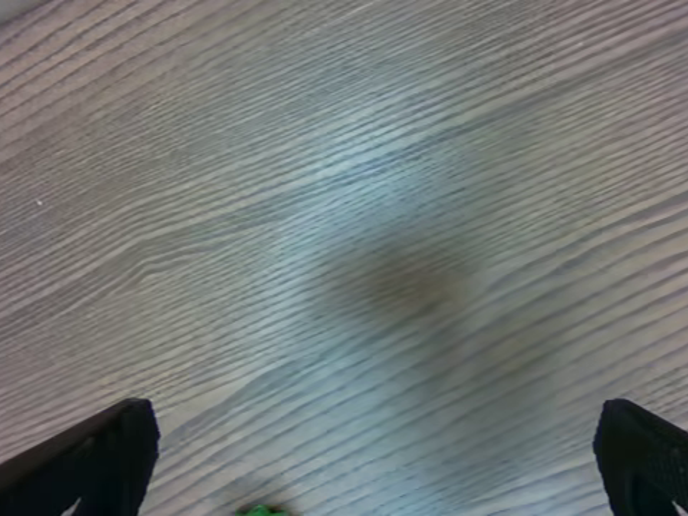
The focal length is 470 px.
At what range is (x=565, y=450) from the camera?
0.265 meters

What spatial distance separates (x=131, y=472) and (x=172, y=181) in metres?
0.220

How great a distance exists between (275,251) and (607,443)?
214mm

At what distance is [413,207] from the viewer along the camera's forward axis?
0.267m

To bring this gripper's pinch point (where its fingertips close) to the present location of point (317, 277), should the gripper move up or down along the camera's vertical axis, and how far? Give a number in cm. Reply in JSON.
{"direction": "up", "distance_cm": 2.3}

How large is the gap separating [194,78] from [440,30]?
146mm

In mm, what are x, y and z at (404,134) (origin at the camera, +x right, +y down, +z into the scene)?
(35, -71, 265)

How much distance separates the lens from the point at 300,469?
0.929ft

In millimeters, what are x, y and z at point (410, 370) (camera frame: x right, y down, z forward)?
(40, 66, 273)

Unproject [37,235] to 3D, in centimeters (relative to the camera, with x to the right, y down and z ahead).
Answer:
(-18.7, -1.4, 29.3)

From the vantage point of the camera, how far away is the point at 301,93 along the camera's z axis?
10.64 inches

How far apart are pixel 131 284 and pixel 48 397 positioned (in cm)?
9.1

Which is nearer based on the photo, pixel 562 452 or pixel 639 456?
pixel 639 456

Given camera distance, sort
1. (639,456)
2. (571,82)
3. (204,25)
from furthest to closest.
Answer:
(204,25)
(571,82)
(639,456)

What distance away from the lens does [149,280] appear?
287 millimetres

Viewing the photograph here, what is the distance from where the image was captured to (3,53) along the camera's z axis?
11.34 inches

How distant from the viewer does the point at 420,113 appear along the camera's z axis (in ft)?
0.864

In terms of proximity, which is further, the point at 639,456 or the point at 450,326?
the point at 450,326

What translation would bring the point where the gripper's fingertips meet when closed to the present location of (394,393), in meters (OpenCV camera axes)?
(0.026, 0.046, 0.180)

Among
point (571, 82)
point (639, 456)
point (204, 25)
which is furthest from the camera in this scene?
point (204, 25)

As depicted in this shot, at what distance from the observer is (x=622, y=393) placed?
260 millimetres

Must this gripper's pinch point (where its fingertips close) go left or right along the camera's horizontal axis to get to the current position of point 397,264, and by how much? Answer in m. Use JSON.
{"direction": "right", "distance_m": 0.027}

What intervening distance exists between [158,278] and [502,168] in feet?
0.699

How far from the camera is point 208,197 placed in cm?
28.0

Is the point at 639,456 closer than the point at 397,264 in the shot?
Yes

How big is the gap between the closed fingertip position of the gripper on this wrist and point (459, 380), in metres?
0.190

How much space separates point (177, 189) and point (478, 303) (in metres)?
0.190
